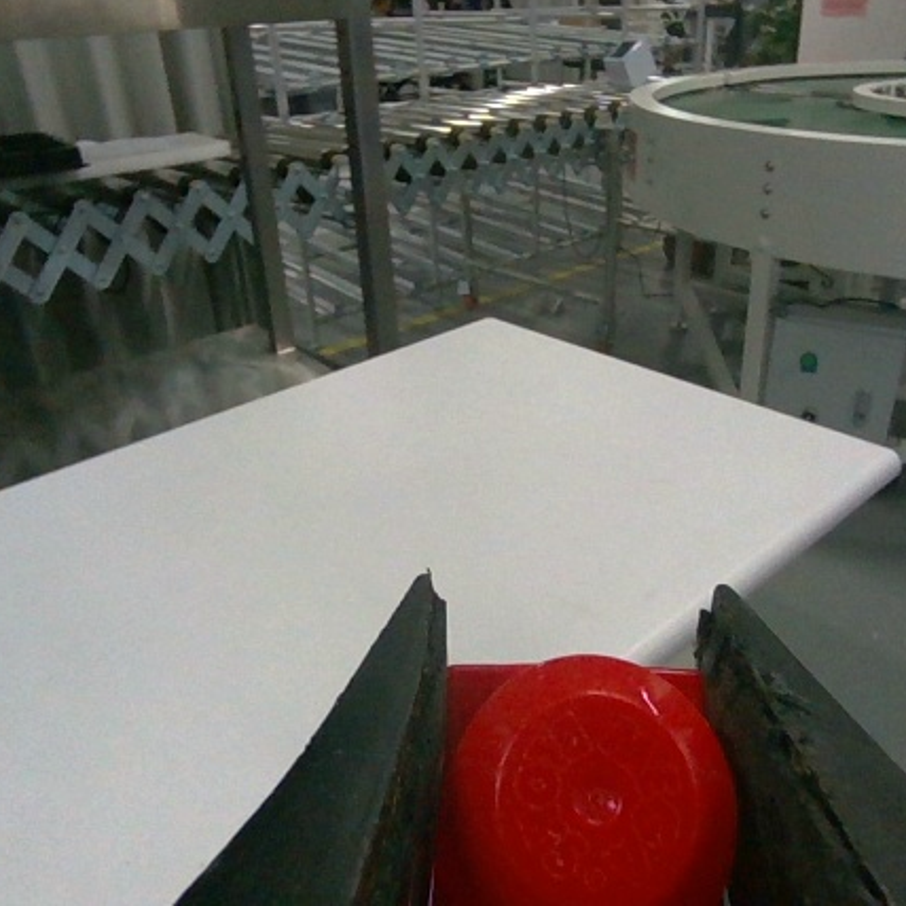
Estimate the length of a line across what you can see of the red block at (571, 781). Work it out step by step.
True size ≈ 2.6 cm
Edges: (445, 781), (733, 781)
Size in pixels = 733 - 445 = 288 px
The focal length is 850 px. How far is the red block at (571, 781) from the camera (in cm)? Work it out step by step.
Distance from the camera = focal length * true size / size in pixels = 850 * 2.6 / 288 = 7.7 cm
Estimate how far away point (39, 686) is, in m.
0.484
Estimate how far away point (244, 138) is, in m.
1.473
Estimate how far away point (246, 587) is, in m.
0.562
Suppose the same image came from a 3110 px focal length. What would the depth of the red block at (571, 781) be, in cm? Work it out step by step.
Distance from the camera = focal length * true size / size in pixels = 3110 * 2.6 / 288 = 28.1 cm
